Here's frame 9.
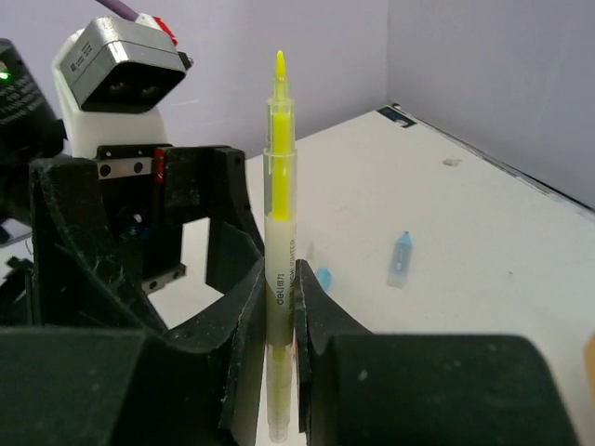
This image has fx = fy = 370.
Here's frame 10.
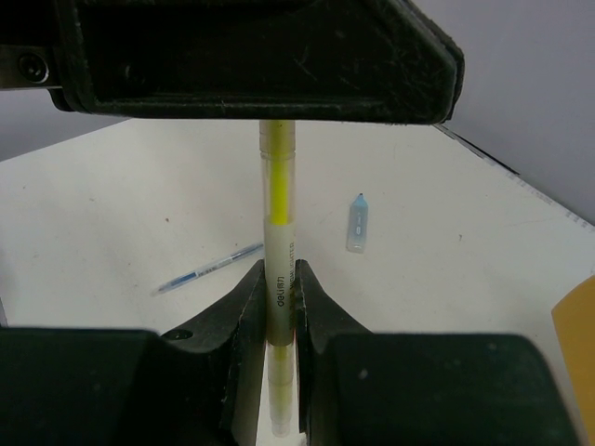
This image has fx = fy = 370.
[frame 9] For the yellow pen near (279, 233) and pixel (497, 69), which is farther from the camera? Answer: The farther one is pixel (497, 69).
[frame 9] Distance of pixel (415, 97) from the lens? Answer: Looks like 82.5 cm.
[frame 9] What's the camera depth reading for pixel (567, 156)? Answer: Approximately 57.3 cm.
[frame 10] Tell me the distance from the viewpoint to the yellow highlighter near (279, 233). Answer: Close to 10.9 cm.
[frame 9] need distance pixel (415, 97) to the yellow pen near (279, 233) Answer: Roughly 82.0 cm.
